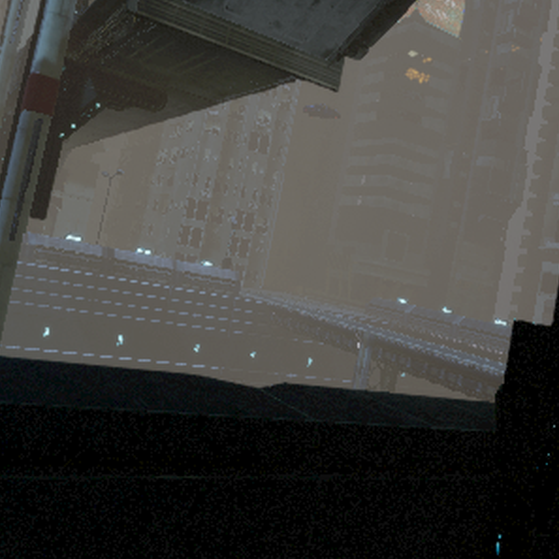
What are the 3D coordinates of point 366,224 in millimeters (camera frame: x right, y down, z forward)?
(11175, -7515, 80632)

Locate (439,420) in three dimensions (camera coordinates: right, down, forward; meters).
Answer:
(1.42, 1.25, 5.76)

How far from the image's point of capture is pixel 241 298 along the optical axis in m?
52.5

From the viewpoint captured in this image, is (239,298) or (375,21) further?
(239,298)

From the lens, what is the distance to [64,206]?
6160 centimetres

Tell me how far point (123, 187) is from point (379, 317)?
37201mm

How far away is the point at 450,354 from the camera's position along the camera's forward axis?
3732 cm

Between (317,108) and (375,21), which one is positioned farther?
(317,108)

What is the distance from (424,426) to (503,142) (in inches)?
3248

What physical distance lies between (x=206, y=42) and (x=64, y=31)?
5959 mm

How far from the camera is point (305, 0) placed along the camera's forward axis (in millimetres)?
12708

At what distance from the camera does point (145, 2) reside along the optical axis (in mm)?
11878

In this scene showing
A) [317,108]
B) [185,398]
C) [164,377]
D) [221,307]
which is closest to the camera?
[185,398]

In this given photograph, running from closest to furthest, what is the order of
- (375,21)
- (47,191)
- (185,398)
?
(185,398)
(375,21)
(47,191)

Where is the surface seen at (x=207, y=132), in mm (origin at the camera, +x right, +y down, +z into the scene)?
(-7899, -15981, 63395)

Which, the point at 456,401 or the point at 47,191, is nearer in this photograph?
the point at 456,401

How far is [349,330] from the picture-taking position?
44369 millimetres

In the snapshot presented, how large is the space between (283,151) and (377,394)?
66.1 meters

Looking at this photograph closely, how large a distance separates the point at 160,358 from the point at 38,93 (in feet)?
115

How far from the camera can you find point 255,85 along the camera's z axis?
1681 centimetres

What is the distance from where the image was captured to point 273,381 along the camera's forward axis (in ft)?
180

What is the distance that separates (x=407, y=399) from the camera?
648 cm

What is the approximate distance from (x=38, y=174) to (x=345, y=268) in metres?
66.0
